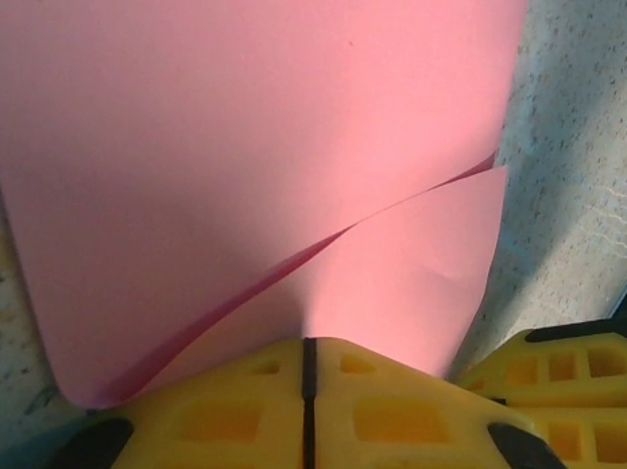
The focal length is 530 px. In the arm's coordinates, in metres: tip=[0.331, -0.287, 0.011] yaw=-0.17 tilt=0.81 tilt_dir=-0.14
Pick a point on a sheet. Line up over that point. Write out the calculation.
Sheet: at (247, 92)
Spot straight below the gripper: (299, 358)
Gap right in the image ~ -0.010 m
Gap up in the image ~ 0.052 m
Image right, in the arm's axes = (cos(yaw), sin(yaw)) = (cos(-0.17), sin(-0.17)) = (0.986, -0.169)
Image up, in the arm's axes = (-sin(yaw), cos(yaw)) = (0.169, 0.986)
Move = gap right * image right + gap up * image up = -0.010 * (0.986, -0.169) + 0.052 * (0.169, 0.986) = (-0.001, 0.053) m
New position = tip + move = (0.331, -0.287) + (-0.001, 0.053) = (0.330, -0.234) m
Distance to move = sqrt((-0.001)**2 + 0.053**2) = 0.053 m
Already lined up (within 0.02 m)? 0.053 >= 0.02, so no
